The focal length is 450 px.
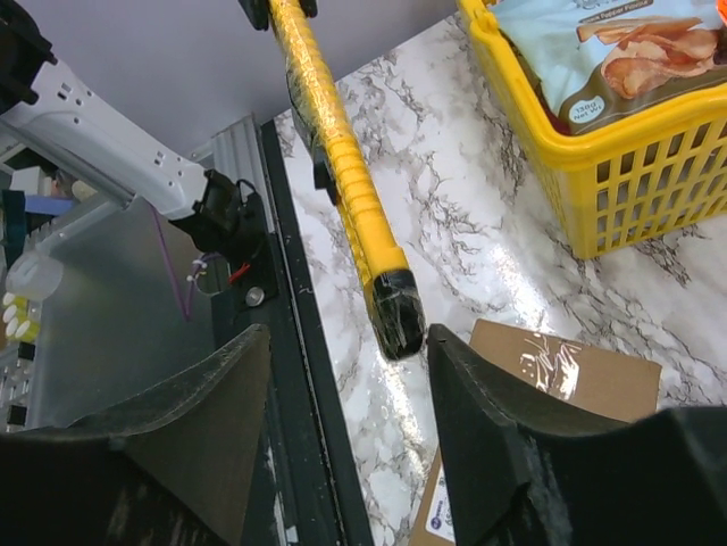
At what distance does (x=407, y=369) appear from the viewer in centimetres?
50.6

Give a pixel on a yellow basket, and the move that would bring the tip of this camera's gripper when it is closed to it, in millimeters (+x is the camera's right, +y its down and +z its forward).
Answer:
[612, 172], offset (181, -93, 165)

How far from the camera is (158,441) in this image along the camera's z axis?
6.8 centimetres

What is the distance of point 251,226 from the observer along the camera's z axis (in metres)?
0.64

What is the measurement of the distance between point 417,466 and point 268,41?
0.67 m

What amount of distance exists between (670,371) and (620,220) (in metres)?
0.15

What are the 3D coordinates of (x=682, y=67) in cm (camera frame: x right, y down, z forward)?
(24.0, -15.8, 33.5)

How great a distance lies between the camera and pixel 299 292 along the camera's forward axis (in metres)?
0.61

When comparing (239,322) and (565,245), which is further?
(239,322)

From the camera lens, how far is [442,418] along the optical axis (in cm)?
12.0

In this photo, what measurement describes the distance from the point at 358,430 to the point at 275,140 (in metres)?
0.52

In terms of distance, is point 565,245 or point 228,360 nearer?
point 228,360

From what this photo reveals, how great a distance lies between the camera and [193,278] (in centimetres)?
69.8

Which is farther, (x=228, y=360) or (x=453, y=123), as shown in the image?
(x=453, y=123)

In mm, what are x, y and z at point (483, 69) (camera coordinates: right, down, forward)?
(170, -298, 643)

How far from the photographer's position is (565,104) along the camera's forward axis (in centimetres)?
37.4

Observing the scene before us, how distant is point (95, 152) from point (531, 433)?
50.7 centimetres

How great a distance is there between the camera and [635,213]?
385 millimetres
